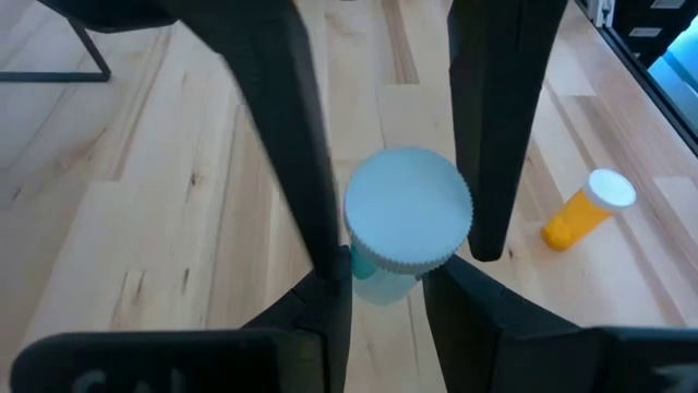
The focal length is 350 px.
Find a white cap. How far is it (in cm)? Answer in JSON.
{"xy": [409, 222], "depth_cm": 7.1}
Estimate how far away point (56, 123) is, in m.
0.28
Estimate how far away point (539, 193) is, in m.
0.28
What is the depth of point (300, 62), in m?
0.07
